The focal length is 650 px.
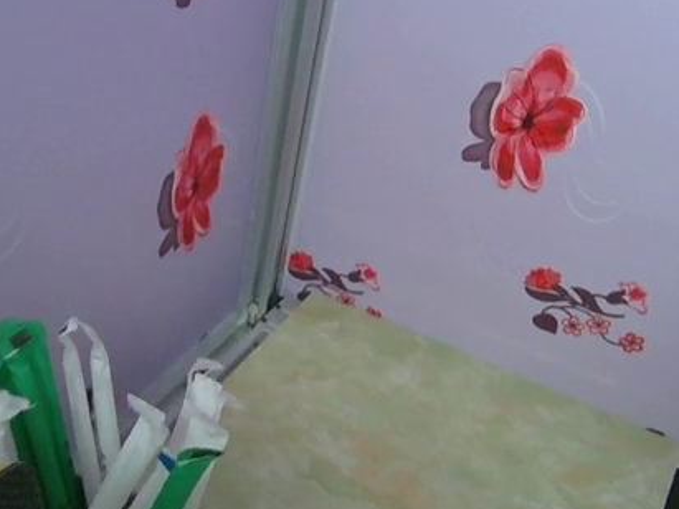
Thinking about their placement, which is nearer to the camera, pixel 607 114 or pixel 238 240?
pixel 607 114

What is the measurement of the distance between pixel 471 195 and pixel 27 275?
1.199 ft

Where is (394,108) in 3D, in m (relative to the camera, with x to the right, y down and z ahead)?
(0.048, -0.130, 0.576)

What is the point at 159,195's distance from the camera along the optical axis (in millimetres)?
488

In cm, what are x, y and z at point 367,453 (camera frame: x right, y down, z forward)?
(2.2, 15.5, 50.6)

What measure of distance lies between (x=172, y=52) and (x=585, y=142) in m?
0.326

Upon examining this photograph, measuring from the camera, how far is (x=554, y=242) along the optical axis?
0.564 m

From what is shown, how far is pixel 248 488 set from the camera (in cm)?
45.6

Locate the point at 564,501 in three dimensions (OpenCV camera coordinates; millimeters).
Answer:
(175, 192, 501)

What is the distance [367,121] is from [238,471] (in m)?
0.320

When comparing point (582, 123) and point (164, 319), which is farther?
point (164, 319)

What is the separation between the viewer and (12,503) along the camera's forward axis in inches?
3.41

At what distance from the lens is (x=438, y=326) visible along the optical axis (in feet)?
2.115

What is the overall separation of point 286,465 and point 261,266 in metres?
0.245

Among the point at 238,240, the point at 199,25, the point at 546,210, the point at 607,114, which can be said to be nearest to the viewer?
the point at 199,25

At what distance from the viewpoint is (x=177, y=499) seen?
0.679 feet

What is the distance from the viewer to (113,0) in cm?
37.3

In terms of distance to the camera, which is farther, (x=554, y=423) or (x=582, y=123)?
(x=554, y=423)

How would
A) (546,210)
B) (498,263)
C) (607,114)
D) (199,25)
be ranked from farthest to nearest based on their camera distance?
(498,263) → (546,210) → (607,114) → (199,25)

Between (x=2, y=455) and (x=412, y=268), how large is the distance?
1.542 feet

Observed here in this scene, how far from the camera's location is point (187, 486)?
0.669ft

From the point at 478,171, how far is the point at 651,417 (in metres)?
0.277

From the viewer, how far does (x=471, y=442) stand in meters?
0.539
